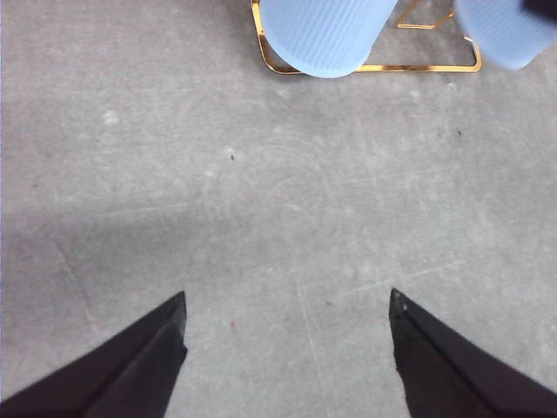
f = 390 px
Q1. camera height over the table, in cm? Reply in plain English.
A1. It's 26 centimetres up.

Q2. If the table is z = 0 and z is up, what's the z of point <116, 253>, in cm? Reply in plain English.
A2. Its height is 0 centimetres.

